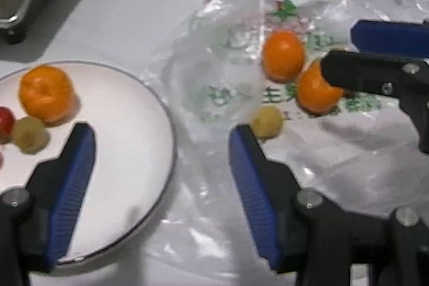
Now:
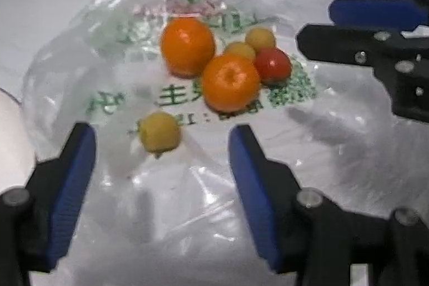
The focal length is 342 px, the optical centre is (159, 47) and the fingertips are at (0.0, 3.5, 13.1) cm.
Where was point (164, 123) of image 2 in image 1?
[272, 115]
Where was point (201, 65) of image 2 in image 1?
[294, 73]
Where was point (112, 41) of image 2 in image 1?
[217, 45]
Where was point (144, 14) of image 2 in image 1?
[245, 25]
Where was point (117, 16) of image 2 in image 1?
[226, 24]
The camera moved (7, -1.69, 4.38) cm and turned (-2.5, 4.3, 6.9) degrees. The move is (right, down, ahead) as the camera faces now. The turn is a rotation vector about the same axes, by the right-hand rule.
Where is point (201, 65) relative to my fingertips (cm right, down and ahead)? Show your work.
Match in image 1: (294, 73)
Lens distortion: too large to triangulate
Depth by eye ~ 25.8 cm
Right of the camera = (x - centre x) * depth / focal length = (201 - 159) * 25.8 / 342 = 3.2 cm
Down from the camera = (y - centre y) * depth / focal length = (65 - 47) * 25.8 / 342 = 1.4 cm
Offset = (right, down, depth) - fingertips = (3.2, 1.4, 25.8) - (0.0, 3.5, 13.1) = (3.2, -2.1, 12.7) cm
Would the fingertips close on that exact spot? no
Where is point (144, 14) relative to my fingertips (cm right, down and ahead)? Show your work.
Match in image 1: (245, 25)
Lens distortion: small
With the camera's turn undone = (245, 25) rotated by (2.5, -4.3, -6.9) degrees = (214, 2)
Shift in x = 214 - 144 = 70 px
Pixels from centre = 214 - 159 = 55 px
Depth = (focal length * move right - pixels from centre * move ahead) / shift = (342 * 7 - 55 * 4.38) / 70 = (2394 - 240.9) / 70 = 2153.1 / 70 = 30.8 cm
Right of the camera = (x - centre x) * depth / focal length = (144 - 159) * 30.8 / 342 = -1.4 cm
Down from the camera = (y - centre y) * depth / focal length = (14 - 47) * 30.8 / 342 = -3.0 cm
Offset = (right, down, depth) - fingertips = (-1.4, -3.0, 30.8) - (0.0, 3.5, 13.1) = (-1.4, -6.5, 17.7) cm
Would the fingertips close on that exact spot? no
